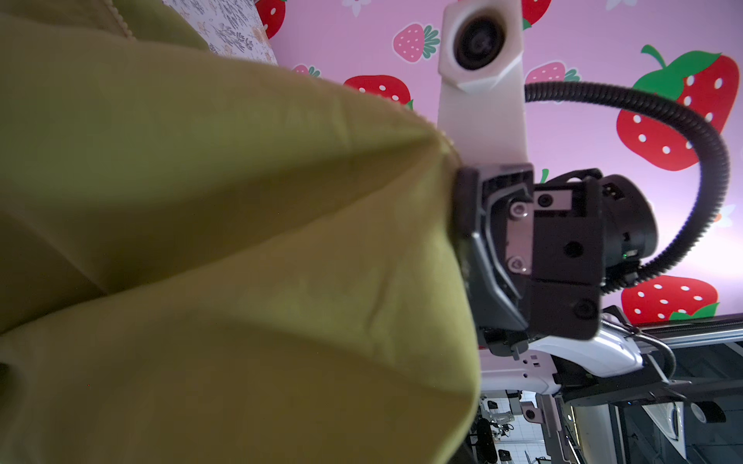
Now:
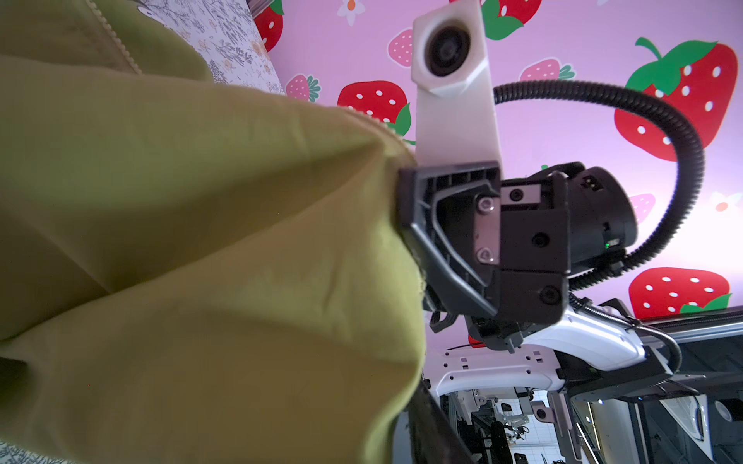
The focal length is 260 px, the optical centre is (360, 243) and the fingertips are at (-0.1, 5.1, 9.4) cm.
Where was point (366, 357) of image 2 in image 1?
[413, 384]
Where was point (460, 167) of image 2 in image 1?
[504, 169]
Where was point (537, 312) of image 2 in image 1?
[570, 326]
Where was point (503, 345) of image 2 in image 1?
[509, 351]
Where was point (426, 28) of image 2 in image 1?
[458, 17]
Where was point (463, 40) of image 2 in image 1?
[497, 32]
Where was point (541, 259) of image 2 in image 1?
[575, 270]
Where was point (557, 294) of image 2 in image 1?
[592, 308]
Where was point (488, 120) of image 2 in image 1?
[517, 119]
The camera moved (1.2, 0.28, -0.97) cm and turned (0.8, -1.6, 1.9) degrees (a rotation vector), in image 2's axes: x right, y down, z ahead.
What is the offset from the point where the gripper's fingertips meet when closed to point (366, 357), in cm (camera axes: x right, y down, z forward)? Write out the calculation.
Match in image 1: (413, 384)
Lens distortion: small
With the camera's turn undone = (413, 384) rotated by (-0.8, 1.6, -1.9) degrees = (426, 388)
Parallax in x = 426 - 366 = 60 px
Pixels from centre = 426 - 360 = 66 px
Depth = (focal length · move right - pixels from centre · move ahead) / parallax = (260 · 1.2 - 66 · (-0.97)) / 60 = (312 - (-64.02)) / 60 = 376.02 / 60 = 6.3 cm
Right of the camera ≈ 0.1 cm
Down from the camera ≈ 2.6 cm
From the fingertips = (right, down, depth) - fingertips = (0.1, 2.6, 6.3) - (-0.1, 5.1, 9.4) = (0.2, -2.5, -3.1) cm
Would closing now pinch that exact spot? no
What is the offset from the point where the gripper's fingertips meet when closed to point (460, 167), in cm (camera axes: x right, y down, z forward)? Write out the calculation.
Match in image 1: (504, 169)
Lens distortion: small
With the camera's turn undone = (504, 169) rotated by (-0.8, 1.6, -1.9) degrees = (511, 167)
Parallax in x = 511 - 460 = 51 px
Pixels from centre = 511 - 360 = 151 px
Depth = (focal length · move right - pixels from centre · move ahead) / parallax = (260 · 1.2 - 151 · (-0.97)) / 51 = (312 - (-146.47)) / 51 = 458.47 / 51 = 9.0 cm
Right of the camera = (x - centre x) · depth / focal length = (460 - 360) · 9.0 / 260 = 3.5 cm
Down from the camera = (y - centre y) · depth / focal length = (167 - 243) · 9.0 / 260 = -2.6 cm
From the fingertips = (right, down, depth) - fingertips = (3.5, -2.6, 9.0) - (-0.1, 5.1, 9.4) = (3.6, -7.7, -0.4) cm
Would closing now pinch that exact spot? no
